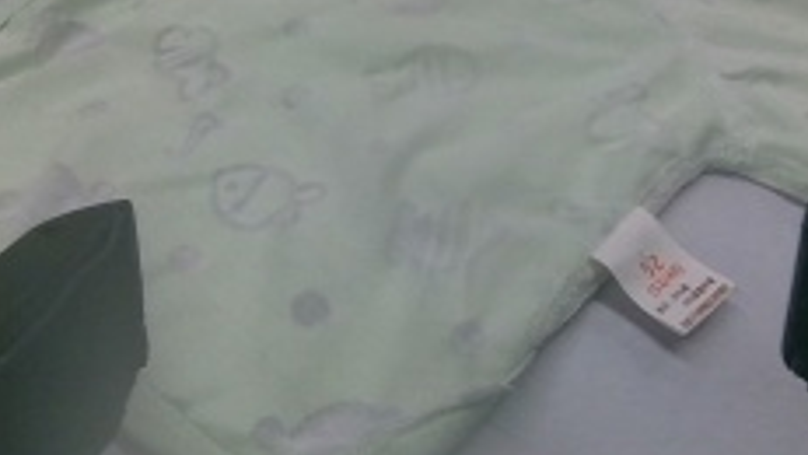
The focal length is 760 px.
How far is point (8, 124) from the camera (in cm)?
21.2
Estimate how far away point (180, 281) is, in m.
0.172
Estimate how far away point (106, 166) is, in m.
0.198
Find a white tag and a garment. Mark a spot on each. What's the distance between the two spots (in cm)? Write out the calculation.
White tag: at (673, 285), depth ≈ 16.5 cm
Garment: at (386, 71), depth ≈ 22.1 cm
Gap across the image ≈ 8.4 cm
Depth gap = 22.1 - 16.5 = 5.6 cm
Straight-line distance = √(gap across the image² + depth gap²) = √(8.4² + 5.6²) = 10.1 cm
